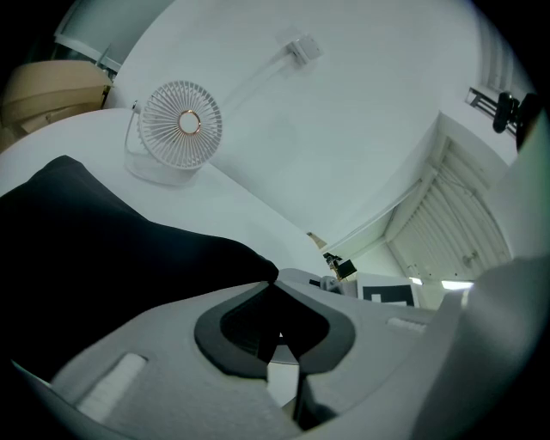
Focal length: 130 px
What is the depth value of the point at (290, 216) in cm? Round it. Around 86 centimeters.
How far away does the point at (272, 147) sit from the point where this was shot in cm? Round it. Around 49 centimeters.
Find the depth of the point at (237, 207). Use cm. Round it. Around 38 centimeters.
